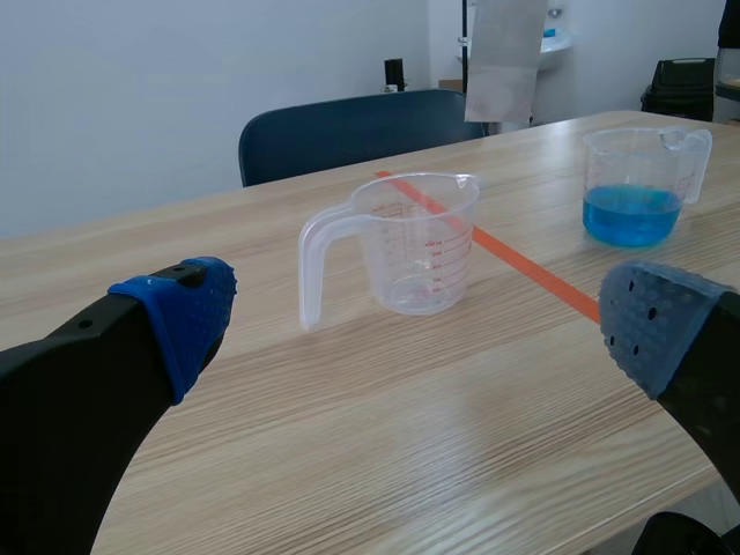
blue chair (x, y): [346, 127]
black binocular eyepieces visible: 0
